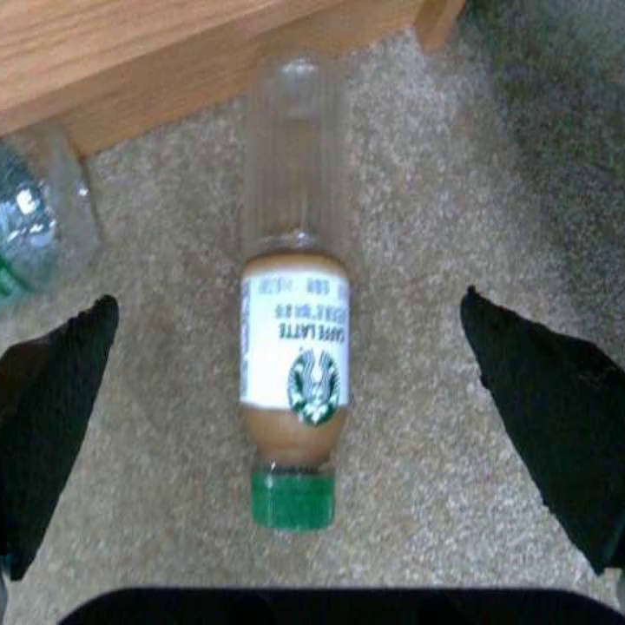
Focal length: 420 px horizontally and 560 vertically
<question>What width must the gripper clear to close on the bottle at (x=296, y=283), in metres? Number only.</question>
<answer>0.050</answer>
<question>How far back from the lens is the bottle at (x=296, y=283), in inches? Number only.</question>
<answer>7.4</answer>
